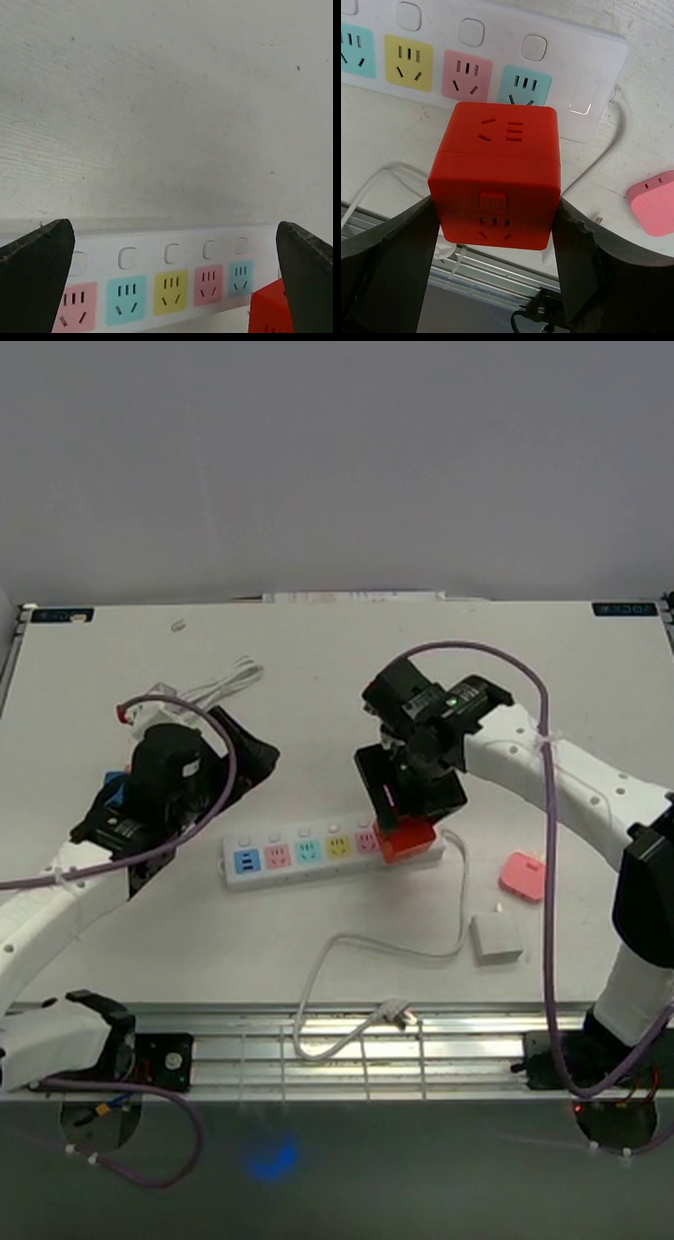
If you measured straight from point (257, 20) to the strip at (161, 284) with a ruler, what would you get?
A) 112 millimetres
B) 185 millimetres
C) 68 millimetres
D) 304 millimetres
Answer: D) 304 millimetres
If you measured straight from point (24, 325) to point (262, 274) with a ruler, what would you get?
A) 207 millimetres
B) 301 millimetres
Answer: B) 301 millimetres
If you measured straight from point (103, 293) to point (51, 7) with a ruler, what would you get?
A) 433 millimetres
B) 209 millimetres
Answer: B) 209 millimetres
